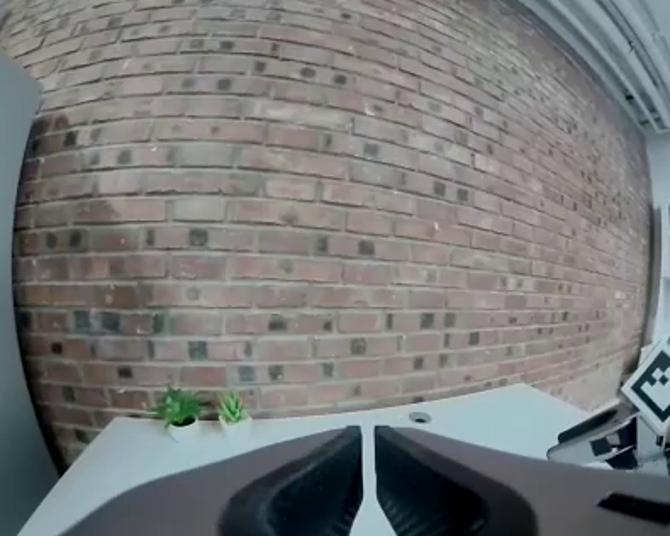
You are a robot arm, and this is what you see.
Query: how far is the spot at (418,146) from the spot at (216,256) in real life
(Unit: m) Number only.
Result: 0.539
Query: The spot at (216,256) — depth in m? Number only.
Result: 0.506
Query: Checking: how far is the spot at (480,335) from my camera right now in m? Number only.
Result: 0.668
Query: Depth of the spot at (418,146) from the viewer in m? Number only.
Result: 0.612
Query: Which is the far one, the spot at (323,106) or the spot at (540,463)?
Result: spot at (323,106)
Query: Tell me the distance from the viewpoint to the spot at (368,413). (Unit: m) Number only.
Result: 0.556
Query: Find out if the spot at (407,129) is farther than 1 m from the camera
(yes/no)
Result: No.
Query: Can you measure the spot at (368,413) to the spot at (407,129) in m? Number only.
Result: 0.716
